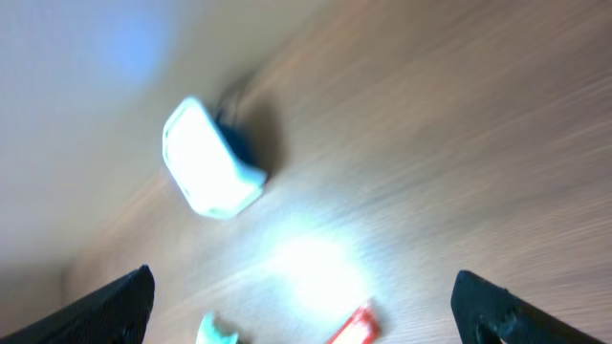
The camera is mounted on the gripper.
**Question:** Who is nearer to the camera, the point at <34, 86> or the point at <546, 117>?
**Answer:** the point at <546, 117>

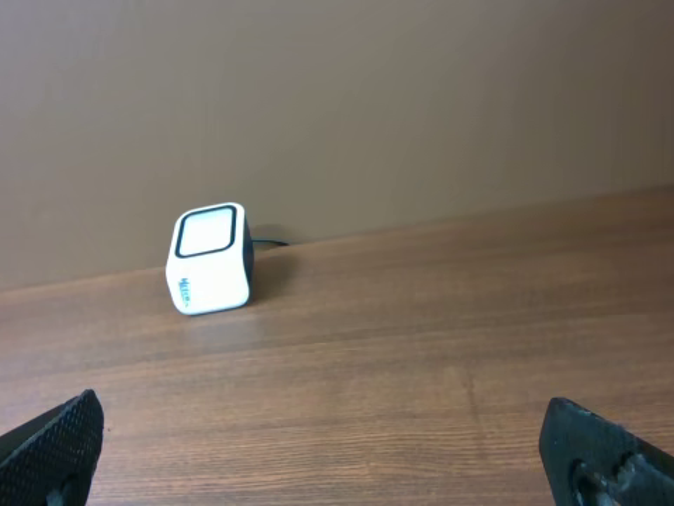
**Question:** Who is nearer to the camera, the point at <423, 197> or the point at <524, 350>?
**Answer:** the point at <524, 350>

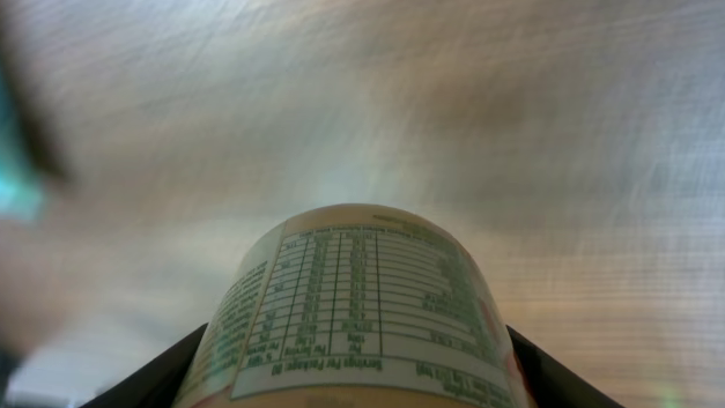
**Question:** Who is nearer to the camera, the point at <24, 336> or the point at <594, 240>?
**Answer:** the point at <594, 240>

